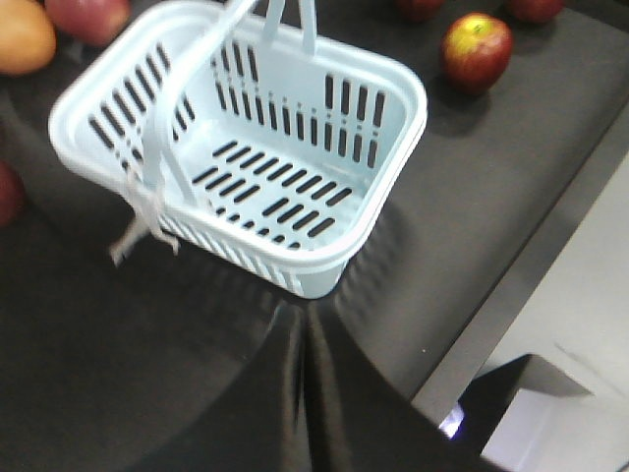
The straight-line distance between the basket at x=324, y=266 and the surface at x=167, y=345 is 20.0 centimetres.
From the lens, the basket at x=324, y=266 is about 32.6 centimetres away.
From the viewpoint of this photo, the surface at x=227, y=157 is 52.4 centimetres away.
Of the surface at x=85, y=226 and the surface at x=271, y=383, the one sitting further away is the surface at x=85, y=226.
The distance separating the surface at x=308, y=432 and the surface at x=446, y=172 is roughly 43.8 centimetres.
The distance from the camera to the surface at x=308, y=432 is 10.6 centimetres.
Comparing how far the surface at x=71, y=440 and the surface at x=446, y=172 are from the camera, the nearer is the surface at x=71, y=440.
